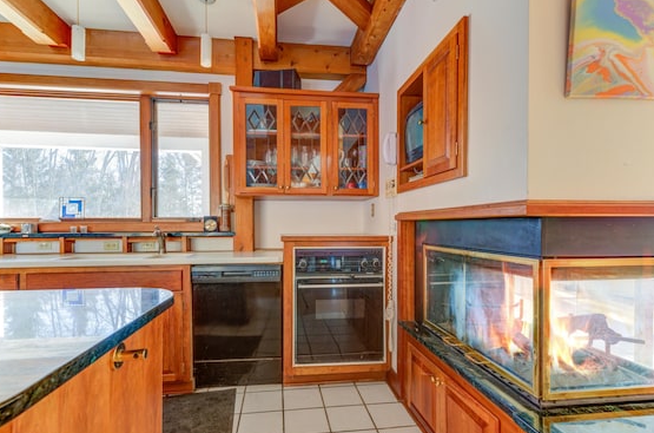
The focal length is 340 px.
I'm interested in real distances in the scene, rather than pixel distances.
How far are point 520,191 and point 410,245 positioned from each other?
1.17 metres

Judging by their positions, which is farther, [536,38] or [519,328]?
[519,328]

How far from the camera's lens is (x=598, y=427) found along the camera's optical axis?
0.95 metres

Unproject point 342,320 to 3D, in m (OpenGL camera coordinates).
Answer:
(0.12, -0.77, -2.52)

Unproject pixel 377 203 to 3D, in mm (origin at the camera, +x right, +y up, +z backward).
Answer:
(430, 105, -2866)

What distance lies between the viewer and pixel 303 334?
2492 millimetres

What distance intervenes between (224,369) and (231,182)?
5.13 ft

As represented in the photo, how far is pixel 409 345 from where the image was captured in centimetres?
204

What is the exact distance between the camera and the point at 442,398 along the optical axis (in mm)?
1593

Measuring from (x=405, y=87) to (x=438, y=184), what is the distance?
0.76m

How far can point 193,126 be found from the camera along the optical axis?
3224mm

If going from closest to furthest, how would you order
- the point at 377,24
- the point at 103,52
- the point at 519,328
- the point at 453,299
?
the point at 519,328, the point at 453,299, the point at 377,24, the point at 103,52

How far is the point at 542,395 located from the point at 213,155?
2.94m

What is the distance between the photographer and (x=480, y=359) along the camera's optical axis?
1.42 metres

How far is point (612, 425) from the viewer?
0.95 m

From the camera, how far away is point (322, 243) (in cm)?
249

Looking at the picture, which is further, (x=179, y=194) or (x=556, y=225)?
(x=179, y=194)

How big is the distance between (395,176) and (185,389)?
2082 mm

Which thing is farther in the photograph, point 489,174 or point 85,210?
point 85,210

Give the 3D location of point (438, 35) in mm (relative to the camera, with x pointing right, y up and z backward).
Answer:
(553, 883, -1698)

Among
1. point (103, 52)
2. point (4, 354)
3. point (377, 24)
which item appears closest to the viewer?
point (4, 354)

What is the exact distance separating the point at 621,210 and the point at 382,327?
5.93 ft

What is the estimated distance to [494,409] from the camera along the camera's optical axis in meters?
1.20
